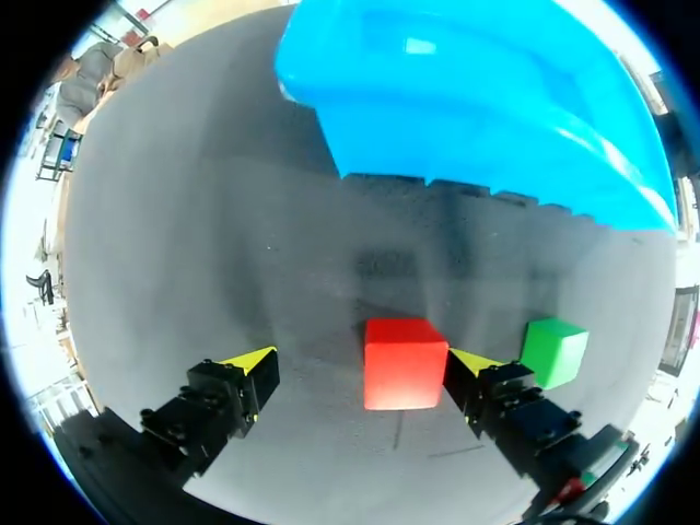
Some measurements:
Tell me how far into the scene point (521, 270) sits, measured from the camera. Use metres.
From where the picture was taken, point (521, 270) is about 0.098 m away.
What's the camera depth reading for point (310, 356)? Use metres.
The z-distance from the camera to point (310, 356) is 0.102 m.
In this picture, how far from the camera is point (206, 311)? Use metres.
From the lens, point (206, 311) is about 0.101 m away.
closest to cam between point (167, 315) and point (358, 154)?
Of point (167, 315) and point (358, 154), the camera is closer to point (358, 154).
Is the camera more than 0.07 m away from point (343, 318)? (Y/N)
Y
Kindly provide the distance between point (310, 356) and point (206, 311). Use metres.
The vector from point (310, 356) to point (206, 311) has a length of 0.061 m.
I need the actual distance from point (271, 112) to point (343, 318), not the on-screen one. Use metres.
The distance separating point (271, 112) and point (343, 318) is roughly 0.112 m.
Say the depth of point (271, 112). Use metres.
Point (271, 112) lies at roughly 0.094 m from the camera.
